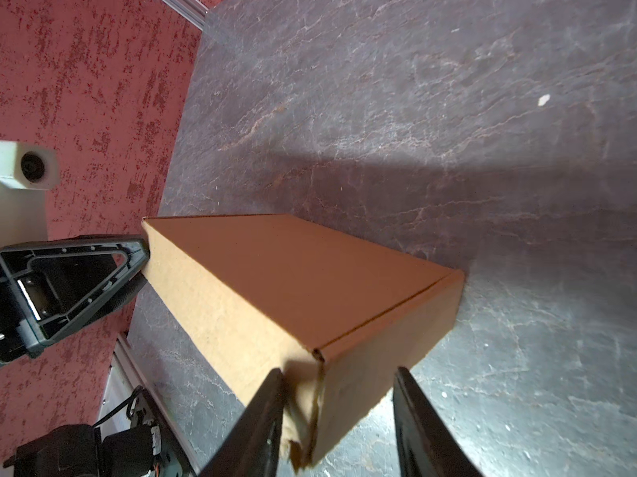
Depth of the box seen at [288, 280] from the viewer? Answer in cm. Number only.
13.4
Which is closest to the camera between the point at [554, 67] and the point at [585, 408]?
point at [585, 408]
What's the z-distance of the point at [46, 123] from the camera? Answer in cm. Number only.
52.3
